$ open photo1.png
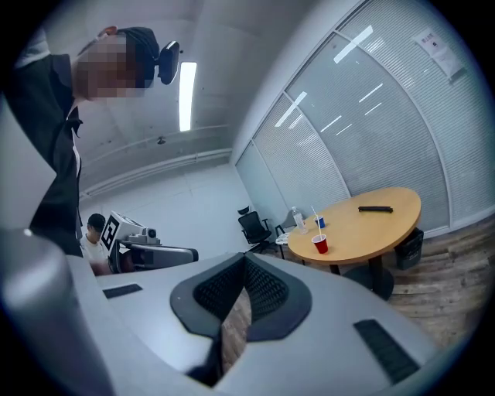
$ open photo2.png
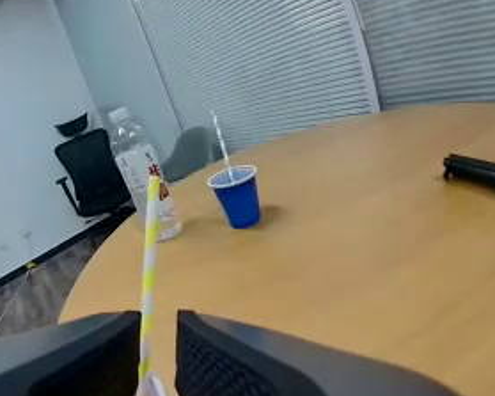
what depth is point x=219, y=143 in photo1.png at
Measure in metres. 3.37 m from the camera.
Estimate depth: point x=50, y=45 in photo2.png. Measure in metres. Estimated at 1.89 m.
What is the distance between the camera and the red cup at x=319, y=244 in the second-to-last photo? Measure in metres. Somewhere near 0.50 m.
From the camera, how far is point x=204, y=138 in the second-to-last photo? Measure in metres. Its depth is about 3.10 m.
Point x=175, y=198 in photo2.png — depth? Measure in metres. 0.63 m.
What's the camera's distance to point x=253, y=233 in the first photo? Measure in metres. About 2.86 m from the camera.
